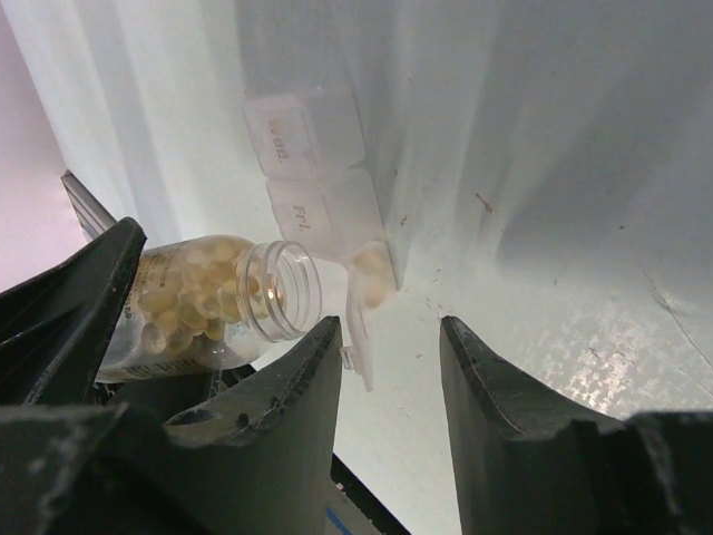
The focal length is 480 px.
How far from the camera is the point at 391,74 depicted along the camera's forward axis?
14.6 cm

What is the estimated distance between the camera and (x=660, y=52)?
90mm

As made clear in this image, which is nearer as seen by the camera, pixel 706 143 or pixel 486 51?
pixel 706 143

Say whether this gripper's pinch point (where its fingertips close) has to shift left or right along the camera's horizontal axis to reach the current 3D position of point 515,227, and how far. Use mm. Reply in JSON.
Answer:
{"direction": "right", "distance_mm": 35}

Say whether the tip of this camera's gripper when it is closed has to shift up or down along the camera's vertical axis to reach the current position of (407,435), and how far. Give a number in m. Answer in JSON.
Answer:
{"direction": "down", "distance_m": 0.067}

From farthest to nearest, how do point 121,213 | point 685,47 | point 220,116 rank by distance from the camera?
point 121,213, point 220,116, point 685,47

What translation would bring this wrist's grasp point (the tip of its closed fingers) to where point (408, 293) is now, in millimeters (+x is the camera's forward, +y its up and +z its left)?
(39, 7, -10)

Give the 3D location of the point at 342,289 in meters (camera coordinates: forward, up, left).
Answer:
(0.188, -0.009, 0.005)

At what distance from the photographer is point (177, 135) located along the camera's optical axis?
11.66 inches

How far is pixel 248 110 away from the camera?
0.211 m

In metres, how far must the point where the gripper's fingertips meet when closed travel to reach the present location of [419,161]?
0.053

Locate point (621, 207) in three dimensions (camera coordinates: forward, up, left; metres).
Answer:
(0.109, 0.014, -0.063)

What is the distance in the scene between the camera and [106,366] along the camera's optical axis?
0.190m

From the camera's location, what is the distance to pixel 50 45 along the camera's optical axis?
416mm

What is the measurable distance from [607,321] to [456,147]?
0.212 ft

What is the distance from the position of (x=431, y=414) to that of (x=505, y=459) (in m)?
0.160

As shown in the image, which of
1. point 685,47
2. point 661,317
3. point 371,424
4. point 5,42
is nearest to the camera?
point 685,47

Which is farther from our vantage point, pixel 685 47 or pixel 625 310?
pixel 625 310

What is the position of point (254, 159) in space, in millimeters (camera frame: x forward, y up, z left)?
(236, 52, 49)

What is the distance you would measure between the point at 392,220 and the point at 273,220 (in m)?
0.092

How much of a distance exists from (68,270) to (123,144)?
0.787 ft

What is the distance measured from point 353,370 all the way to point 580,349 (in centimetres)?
13.4

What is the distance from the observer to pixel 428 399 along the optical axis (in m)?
0.211

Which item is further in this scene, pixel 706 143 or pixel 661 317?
pixel 661 317

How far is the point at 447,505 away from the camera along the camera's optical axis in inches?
9.49

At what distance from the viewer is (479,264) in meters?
0.152

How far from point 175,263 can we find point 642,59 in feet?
0.523
